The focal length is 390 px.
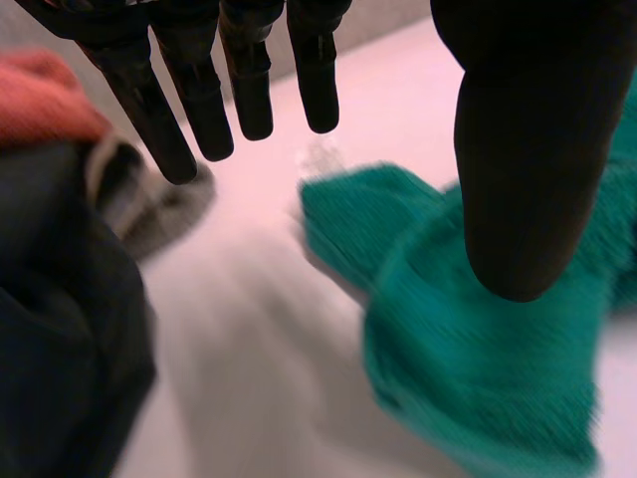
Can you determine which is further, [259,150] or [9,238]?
[259,150]

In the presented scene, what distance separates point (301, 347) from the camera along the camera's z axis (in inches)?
8.72

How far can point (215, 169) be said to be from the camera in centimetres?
44.3

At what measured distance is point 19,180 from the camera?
188 millimetres

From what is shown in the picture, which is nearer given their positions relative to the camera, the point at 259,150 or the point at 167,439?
the point at 167,439

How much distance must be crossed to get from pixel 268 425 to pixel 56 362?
9.7 cm

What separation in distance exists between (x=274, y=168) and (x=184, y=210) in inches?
4.20

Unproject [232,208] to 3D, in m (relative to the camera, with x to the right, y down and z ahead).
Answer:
(-0.080, -0.031, 0.361)

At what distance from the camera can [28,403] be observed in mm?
149

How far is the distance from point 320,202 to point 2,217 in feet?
0.587

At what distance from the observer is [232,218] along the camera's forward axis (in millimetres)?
346

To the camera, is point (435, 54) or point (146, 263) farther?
point (435, 54)

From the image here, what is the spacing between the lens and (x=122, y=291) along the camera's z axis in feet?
0.741

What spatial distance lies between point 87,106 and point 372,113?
0.302 meters

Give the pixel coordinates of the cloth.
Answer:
(478, 378)

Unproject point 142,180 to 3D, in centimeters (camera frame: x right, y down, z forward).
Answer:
(-12.8, -4.5, 28.1)

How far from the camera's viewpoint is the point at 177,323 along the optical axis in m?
0.258

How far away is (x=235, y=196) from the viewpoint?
1.240 ft
